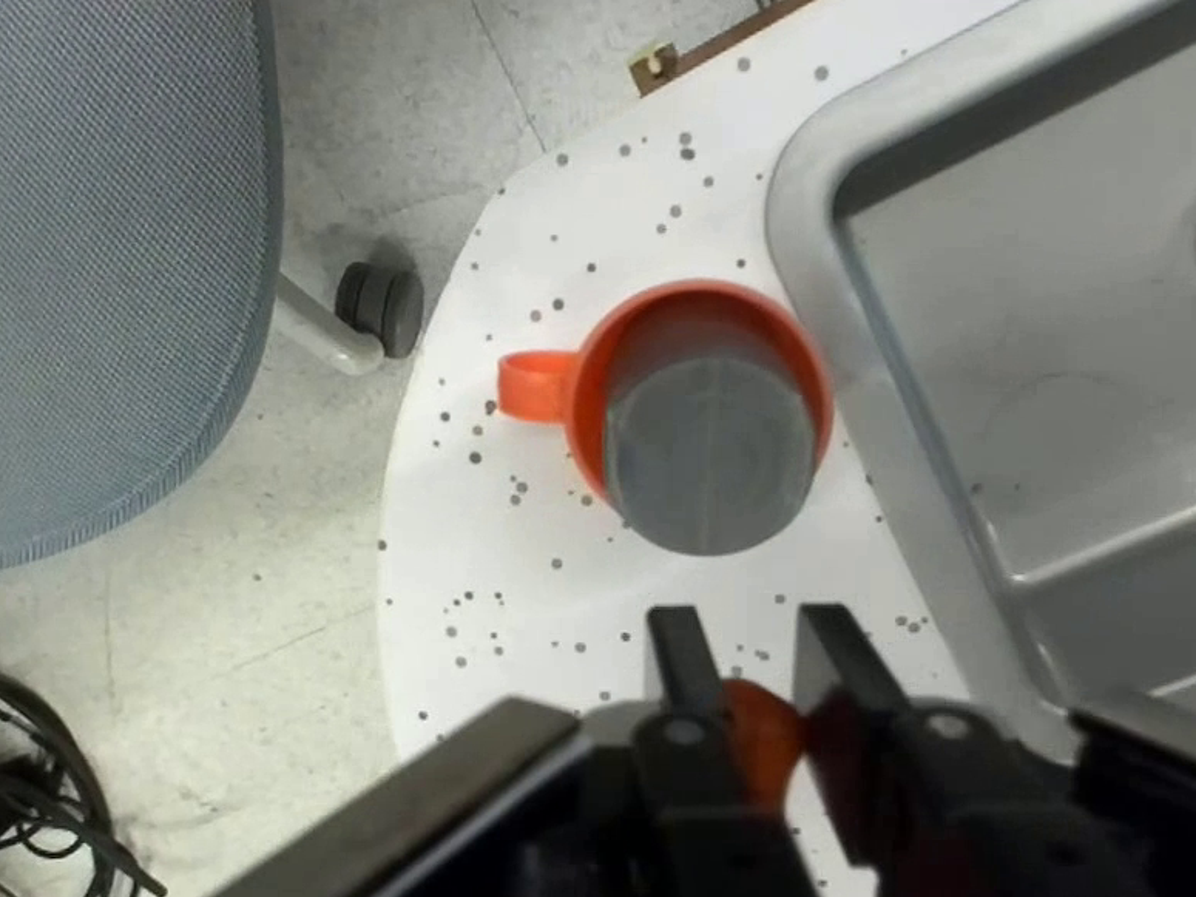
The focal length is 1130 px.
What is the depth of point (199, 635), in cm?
92.1
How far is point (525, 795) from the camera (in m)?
0.11
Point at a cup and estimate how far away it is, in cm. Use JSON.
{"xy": [687, 399], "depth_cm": 21.6}
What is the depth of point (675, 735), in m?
0.12
